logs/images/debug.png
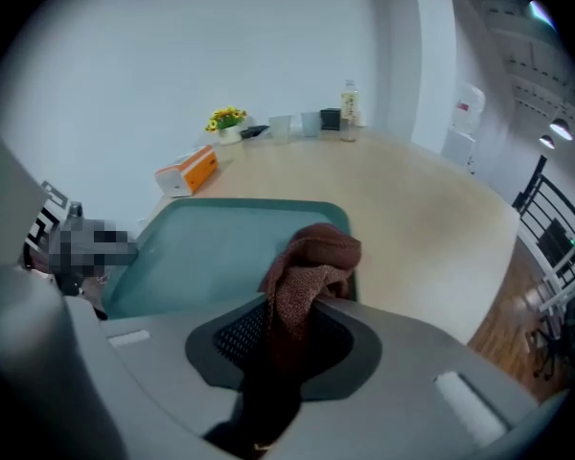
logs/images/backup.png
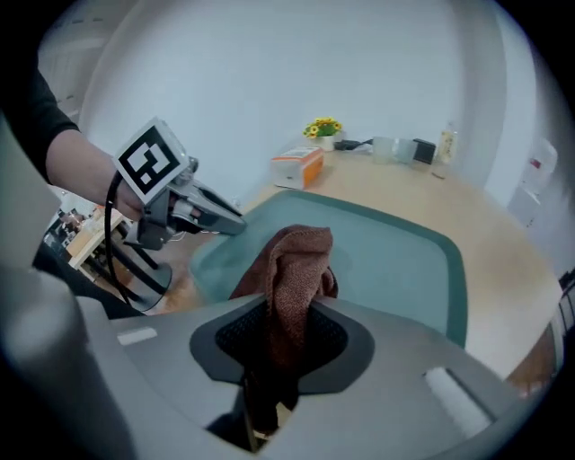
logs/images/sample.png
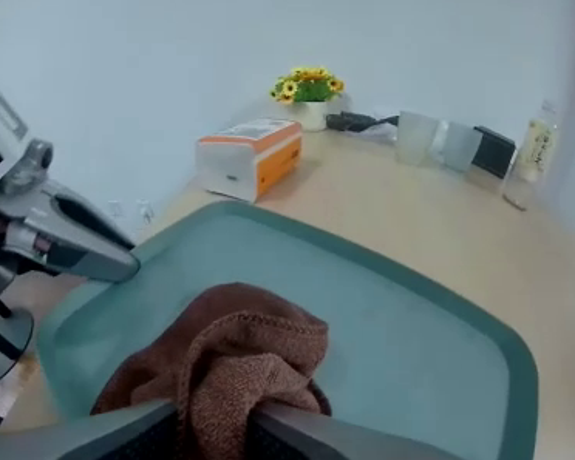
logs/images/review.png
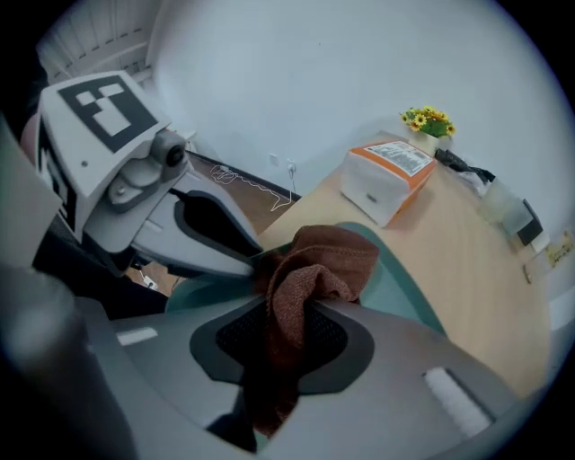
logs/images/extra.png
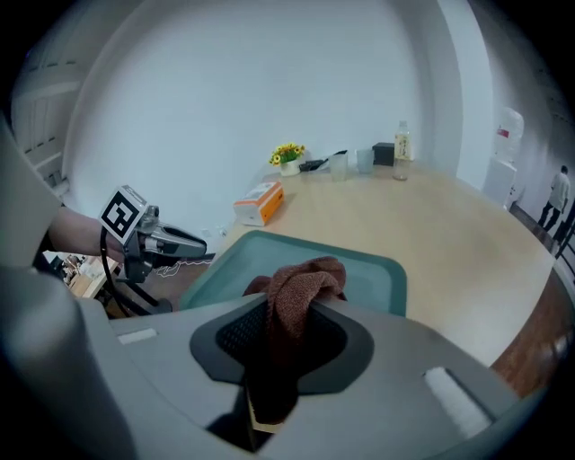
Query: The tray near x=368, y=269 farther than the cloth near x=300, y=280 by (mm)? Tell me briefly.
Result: 106mm farther.
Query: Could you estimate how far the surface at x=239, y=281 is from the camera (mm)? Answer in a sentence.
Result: The depth is 238mm.
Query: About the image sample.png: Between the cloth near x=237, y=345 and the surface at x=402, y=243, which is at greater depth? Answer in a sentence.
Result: My answer is the surface at x=402, y=243.
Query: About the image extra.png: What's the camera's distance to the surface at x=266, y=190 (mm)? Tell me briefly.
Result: Close to 386mm.
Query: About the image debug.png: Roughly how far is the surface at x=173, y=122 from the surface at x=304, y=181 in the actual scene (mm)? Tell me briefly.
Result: Just about 885mm.
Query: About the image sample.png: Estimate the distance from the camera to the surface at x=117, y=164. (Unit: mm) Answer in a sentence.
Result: The camera is 948mm from the surface at x=117, y=164.
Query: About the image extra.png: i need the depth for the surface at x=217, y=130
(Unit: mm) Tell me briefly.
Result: Looks like 735mm.
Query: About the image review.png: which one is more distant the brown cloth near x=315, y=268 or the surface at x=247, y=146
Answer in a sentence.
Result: That would be the surface at x=247, y=146.
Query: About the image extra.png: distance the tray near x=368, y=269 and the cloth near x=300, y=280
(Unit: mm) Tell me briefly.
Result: Around 166mm, point to point.
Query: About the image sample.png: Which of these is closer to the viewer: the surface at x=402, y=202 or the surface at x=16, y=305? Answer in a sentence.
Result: The closer one is the surface at x=402, y=202.
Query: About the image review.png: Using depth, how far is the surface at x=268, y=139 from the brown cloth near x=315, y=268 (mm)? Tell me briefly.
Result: Best guess: 1233mm.
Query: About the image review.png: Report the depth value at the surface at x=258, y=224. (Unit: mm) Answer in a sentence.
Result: It's roughly 1247mm from the lens.
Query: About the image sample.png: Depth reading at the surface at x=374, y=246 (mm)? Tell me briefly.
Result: Depth: 248mm.
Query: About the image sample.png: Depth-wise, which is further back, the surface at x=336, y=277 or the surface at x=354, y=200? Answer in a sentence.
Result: The surface at x=354, y=200 lies farther out.
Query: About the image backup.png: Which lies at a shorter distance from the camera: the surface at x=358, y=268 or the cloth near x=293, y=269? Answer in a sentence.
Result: That's the cloth near x=293, y=269.
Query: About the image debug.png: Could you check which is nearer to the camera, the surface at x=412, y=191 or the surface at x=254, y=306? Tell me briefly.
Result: The surface at x=254, y=306.
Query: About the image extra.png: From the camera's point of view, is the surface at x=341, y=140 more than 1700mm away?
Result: No.
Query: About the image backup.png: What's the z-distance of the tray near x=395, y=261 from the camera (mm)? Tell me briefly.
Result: About 143mm from the camera.
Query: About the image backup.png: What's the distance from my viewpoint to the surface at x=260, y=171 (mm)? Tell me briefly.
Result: 964mm or so.
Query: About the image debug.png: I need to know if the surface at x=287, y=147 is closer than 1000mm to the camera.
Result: Yes.
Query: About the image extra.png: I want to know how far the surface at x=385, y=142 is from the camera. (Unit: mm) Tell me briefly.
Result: 636mm.
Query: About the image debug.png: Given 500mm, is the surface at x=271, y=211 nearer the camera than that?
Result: Yes.
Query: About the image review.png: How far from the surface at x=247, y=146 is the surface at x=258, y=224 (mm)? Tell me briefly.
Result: Estimated: 826mm.
